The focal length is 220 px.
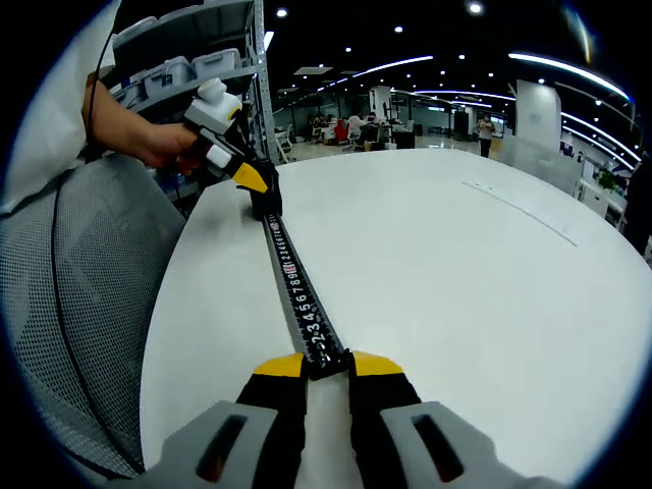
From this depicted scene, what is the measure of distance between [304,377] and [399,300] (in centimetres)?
10.6

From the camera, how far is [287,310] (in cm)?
16.7

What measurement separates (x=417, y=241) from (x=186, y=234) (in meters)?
0.348

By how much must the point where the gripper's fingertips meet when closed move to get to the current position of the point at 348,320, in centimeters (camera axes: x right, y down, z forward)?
(1.0, -1.2, 2.9)

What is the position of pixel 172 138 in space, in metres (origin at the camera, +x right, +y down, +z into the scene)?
(-0.212, -0.155, 0.202)

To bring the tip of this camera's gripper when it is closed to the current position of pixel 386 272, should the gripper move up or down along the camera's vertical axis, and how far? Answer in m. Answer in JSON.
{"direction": "up", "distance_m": 0.044}

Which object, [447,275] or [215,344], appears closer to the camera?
[215,344]

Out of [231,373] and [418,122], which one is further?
[418,122]

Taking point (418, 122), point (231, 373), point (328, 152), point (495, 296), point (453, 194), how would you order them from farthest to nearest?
point (418, 122) > point (328, 152) > point (453, 194) > point (495, 296) > point (231, 373)

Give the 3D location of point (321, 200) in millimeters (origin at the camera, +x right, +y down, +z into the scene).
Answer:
(-14, -88, 355)

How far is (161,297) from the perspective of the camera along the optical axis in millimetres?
183

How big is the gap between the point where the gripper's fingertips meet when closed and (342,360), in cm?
1.1

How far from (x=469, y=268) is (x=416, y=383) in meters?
0.134

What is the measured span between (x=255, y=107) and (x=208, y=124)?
54.25 inches

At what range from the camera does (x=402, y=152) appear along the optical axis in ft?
2.377

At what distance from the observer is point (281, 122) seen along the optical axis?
5.353 m

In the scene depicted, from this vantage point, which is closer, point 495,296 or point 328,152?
point 495,296

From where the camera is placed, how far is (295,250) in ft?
0.725

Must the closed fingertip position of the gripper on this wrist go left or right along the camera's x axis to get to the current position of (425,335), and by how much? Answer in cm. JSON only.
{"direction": "right", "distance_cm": 6.4}

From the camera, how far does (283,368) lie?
3.42 inches

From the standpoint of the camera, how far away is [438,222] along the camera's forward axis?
0.265m

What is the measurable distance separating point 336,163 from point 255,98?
1.208m

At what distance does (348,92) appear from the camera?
5.120 m

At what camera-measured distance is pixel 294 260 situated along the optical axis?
205 millimetres

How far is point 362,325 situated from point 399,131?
544.2cm

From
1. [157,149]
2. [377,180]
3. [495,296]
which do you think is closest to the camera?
[495,296]

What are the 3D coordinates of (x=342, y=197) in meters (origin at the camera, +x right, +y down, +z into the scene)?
(0.022, -0.095, 0.360)
